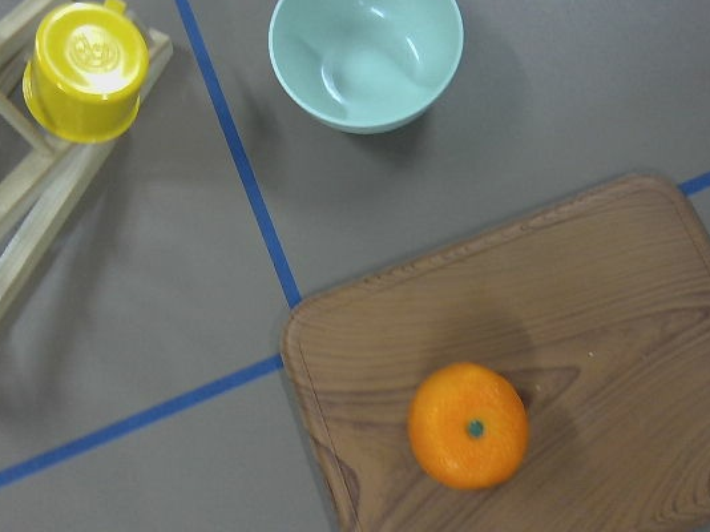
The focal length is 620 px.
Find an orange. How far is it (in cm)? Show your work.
Position in the image: (468, 426)
Edge pixels: (447, 366), (487, 485)
Span in pixels = √((487 − 447)² + (485 − 366)²) = 126 px
Actual span ≈ 7.0 cm
Distance = focal length × actual span ÷ span in pixels = 620 × 7.0 ÷ 126 = 34.4 cm
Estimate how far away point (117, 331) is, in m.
0.45
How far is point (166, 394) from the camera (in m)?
0.43
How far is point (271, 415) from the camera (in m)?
0.42
